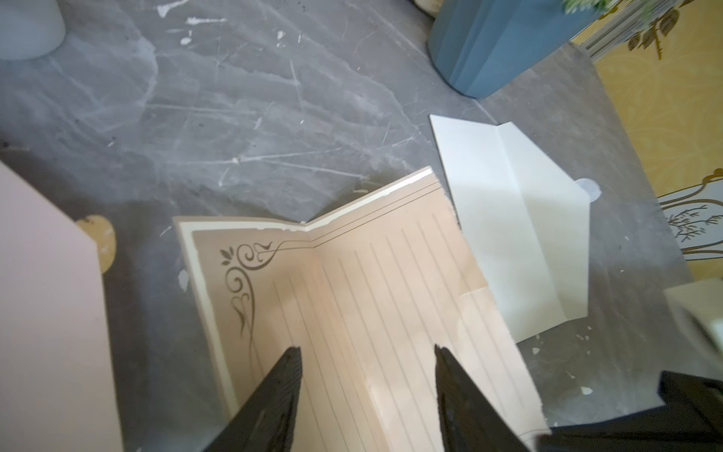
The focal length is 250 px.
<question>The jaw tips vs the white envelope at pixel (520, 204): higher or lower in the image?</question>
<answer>Lower.</answer>
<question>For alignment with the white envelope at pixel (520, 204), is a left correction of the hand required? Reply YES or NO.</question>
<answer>NO</answer>
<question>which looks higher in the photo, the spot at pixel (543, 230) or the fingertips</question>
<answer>The spot at pixel (543, 230).</answer>
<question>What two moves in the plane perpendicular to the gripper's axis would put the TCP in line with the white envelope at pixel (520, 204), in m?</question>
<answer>0.182 m to the right and 0.030 m down.</answer>
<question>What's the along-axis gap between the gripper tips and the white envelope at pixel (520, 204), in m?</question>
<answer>Roughly 0.205 m.</answer>
